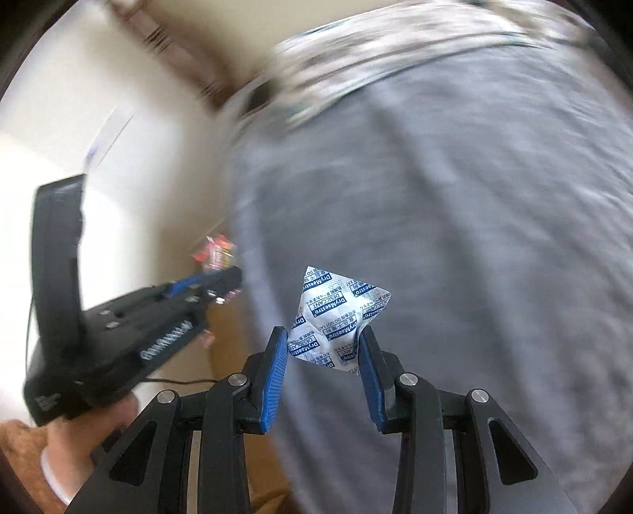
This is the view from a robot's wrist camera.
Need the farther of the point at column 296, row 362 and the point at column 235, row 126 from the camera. The point at column 235, row 126.
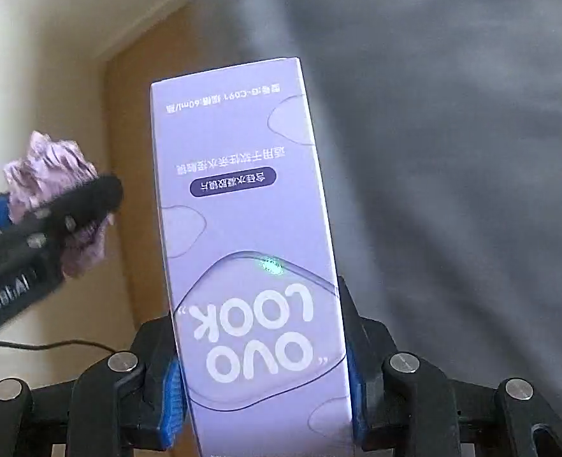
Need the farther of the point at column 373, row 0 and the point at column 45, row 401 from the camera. The point at column 373, row 0.
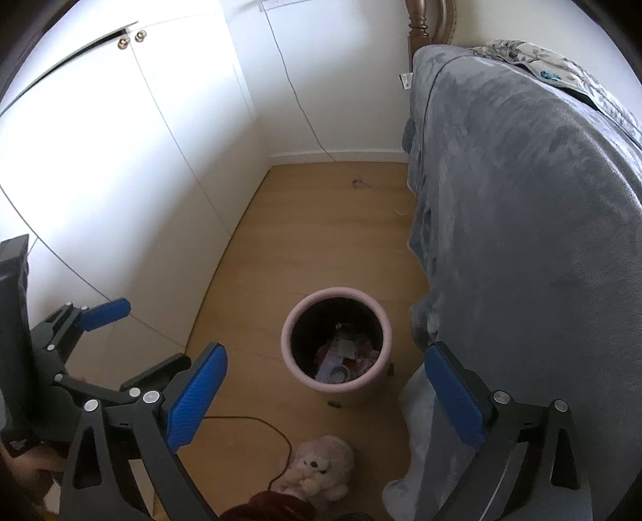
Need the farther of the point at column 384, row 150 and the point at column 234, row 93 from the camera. The point at column 384, row 150.
